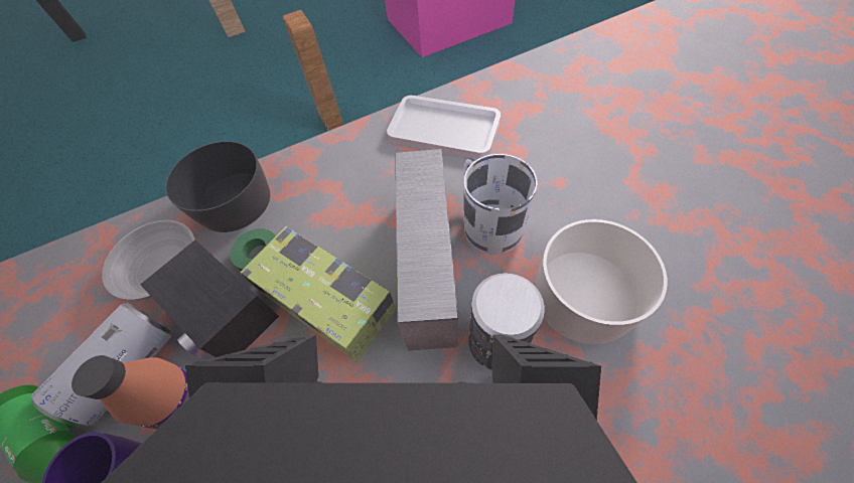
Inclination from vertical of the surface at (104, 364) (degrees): 90
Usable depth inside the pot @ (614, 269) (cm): 7
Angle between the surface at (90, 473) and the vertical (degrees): 6
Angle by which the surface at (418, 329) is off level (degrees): 90
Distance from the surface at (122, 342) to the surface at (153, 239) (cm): 18
